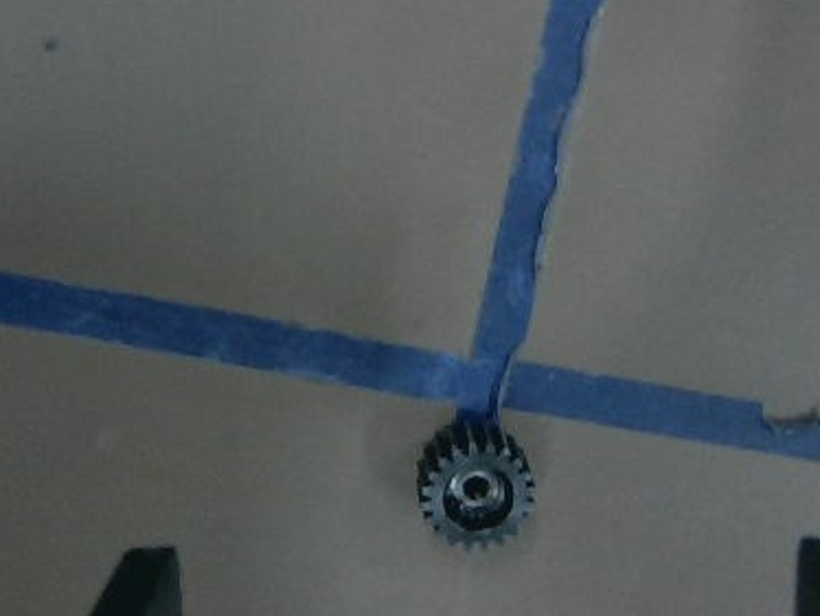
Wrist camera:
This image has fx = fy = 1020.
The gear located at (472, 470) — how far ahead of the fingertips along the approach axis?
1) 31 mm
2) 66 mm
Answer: 1) 31 mm
